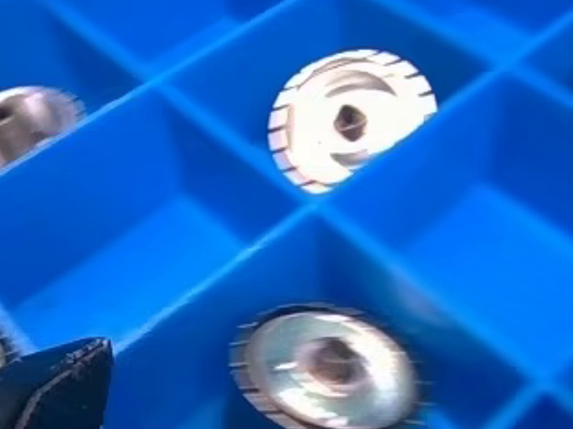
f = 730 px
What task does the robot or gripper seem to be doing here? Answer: Picking or sorting parts in a divided bin
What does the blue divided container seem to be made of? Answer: It seems to be made of plastic.
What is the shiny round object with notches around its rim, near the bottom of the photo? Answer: It looks like a gear-like wheel with a hole in its center.
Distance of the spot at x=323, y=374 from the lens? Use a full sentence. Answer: The spot at x=323, y=374 appears at a camera distance of 12.7 centimeters.
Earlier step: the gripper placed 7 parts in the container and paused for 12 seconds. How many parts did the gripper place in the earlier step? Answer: 7 parts
